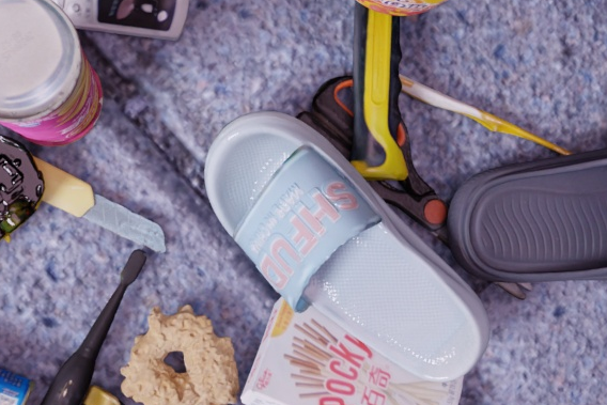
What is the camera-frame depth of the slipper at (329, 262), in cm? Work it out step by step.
Edges: (221, 129), (460, 378)
Physical size across the view: about 24.2 cm
Size in pixels = sqrt((460 - 221)^2 + (378 - 129)^2) = 345 px
Focal length: about 980 px
Depth = focal length * physical size / size in pixels = 980 * 24.2 / 345 = 68.7 cm
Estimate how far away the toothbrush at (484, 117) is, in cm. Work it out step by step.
Edges: (401, 82), (568, 155)
Physical size across the view: about 14.0 cm
Size in pixels = sqrt((568 - 401)^2 + (155 - 82)^2) = 182 px
Depth = focal length * physical size / size in pixels = 980 * 14.0 / 182 = 75.4 cm
